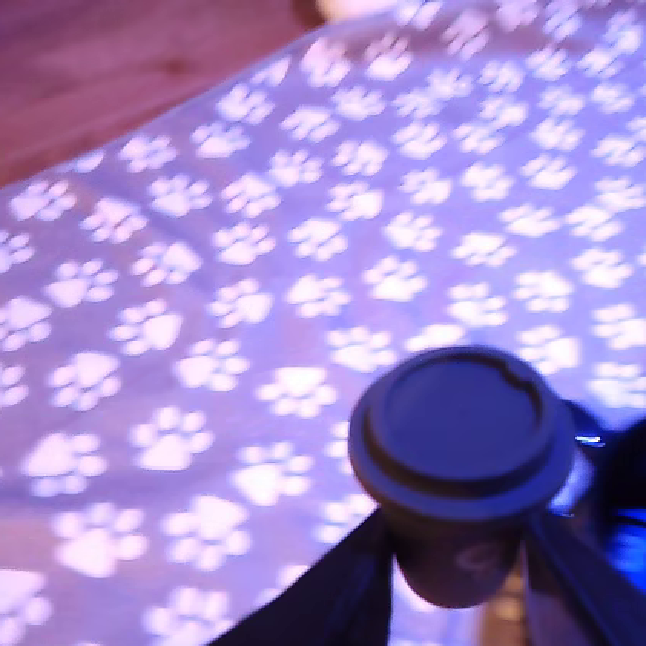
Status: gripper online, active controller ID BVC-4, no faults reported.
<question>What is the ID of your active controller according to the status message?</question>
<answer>BVC-4</answer>
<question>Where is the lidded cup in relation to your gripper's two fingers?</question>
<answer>Between the two fingers</answer>
<question>Give me the width of the coffee cup at x=461, y=430, please. Use inches.</question>
<answer>About 1.3 inches.</answer>
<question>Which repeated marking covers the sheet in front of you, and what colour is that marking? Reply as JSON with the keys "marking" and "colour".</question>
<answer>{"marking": "paw prints", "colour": "white"}</answer>
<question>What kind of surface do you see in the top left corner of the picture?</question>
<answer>A reddish-brown wooden surface</answer>
